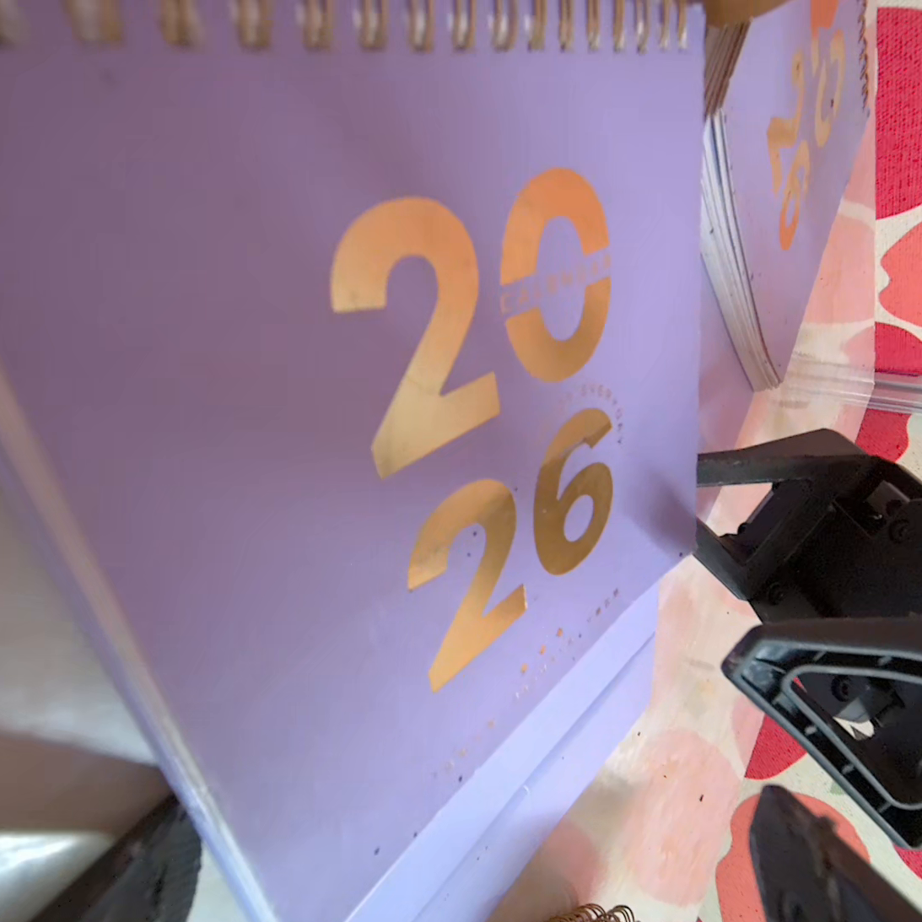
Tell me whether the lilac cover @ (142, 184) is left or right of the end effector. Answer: The answer is left.
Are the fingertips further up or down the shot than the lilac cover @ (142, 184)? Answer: In the shot, the fingertips appear further down.
